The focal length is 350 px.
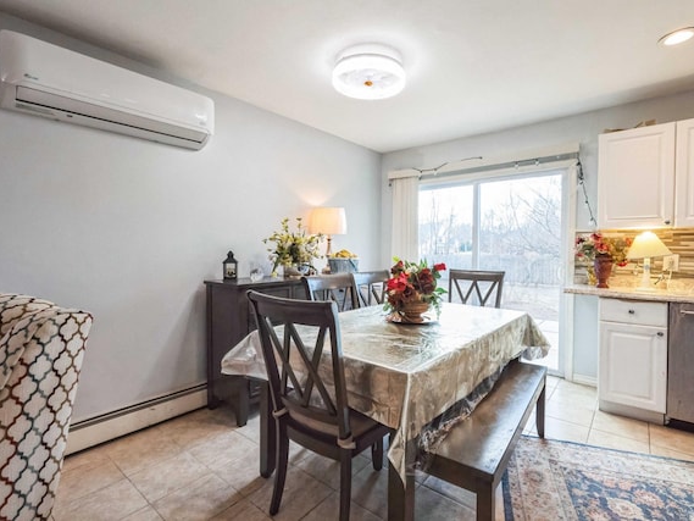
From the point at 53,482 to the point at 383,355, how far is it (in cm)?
108

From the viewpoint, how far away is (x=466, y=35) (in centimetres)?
195

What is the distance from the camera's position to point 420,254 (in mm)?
4210

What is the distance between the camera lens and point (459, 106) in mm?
2915

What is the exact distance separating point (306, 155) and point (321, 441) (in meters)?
2.75

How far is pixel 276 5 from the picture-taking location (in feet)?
5.78

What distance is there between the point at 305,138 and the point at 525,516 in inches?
129

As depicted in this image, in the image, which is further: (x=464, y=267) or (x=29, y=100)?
(x=464, y=267)

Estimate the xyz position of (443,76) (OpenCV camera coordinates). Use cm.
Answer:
(69, -130, 241)

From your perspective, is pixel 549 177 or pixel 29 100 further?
pixel 549 177

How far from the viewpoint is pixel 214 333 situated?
8.63 ft

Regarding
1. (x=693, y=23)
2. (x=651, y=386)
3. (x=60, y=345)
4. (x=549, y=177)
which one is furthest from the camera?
(x=549, y=177)

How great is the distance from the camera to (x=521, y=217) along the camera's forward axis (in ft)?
11.3

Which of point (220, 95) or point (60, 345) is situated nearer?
point (60, 345)

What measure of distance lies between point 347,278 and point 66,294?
1667mm

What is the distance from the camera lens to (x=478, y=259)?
3.74m

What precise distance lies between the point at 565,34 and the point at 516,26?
31 centimetres

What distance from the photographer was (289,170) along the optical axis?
3307 millimetres

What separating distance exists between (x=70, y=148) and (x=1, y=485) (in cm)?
185

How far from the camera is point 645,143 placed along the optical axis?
2470mm

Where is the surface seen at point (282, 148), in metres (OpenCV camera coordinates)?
(-0.59, -1.04, 3.24)

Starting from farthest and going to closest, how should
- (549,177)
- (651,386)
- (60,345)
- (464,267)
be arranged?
1. (464,267)
2. (549,177)
3. (651,386)
4. (60,345)

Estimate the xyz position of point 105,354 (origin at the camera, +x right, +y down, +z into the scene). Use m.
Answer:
(-1.51, 0.59, 2.24)
